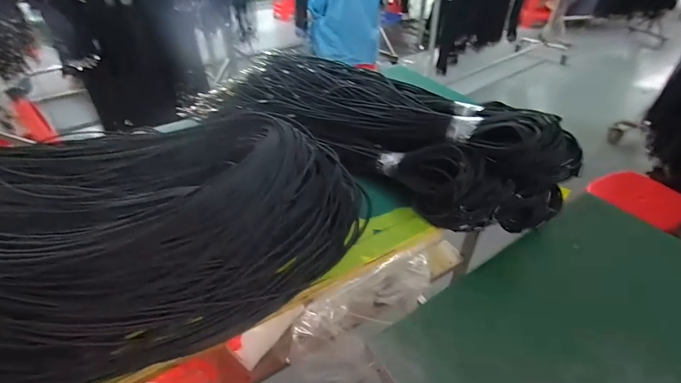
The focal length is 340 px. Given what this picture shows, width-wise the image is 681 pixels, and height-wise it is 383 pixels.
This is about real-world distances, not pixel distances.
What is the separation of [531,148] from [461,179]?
0.313 ft

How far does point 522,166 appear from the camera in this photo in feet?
1.532

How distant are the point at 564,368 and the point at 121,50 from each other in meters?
1.946

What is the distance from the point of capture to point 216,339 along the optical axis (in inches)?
16.73

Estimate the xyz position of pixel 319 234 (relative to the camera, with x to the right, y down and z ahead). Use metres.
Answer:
(-0.030, 0.063, 0.494)

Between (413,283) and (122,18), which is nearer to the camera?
(413,283)

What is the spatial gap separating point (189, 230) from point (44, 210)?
0.790 ft

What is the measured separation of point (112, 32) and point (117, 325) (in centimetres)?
161.4

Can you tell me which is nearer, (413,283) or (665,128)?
(413,283)

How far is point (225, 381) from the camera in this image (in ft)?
2.268

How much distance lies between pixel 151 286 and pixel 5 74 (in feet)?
5.579

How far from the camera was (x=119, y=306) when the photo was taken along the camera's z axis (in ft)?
1.346

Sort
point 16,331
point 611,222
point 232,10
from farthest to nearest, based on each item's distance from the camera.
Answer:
point 232,10 → point 611,222 → point 16,331

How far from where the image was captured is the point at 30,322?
0.393 metres

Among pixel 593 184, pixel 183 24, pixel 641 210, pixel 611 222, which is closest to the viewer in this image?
pixel 611 222

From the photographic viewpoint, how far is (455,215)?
513 mm

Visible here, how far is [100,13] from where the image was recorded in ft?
4.872

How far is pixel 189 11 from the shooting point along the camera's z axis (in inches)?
67.15

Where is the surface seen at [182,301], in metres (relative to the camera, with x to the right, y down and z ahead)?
(-0.197, 0.137, 0.426)

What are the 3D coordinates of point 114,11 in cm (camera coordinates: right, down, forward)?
(-100.1, -79.9, 151.7)

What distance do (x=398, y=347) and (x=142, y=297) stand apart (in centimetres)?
31.7

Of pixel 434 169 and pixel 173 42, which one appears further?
pixel 173 42

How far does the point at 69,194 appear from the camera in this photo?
52.4 cm
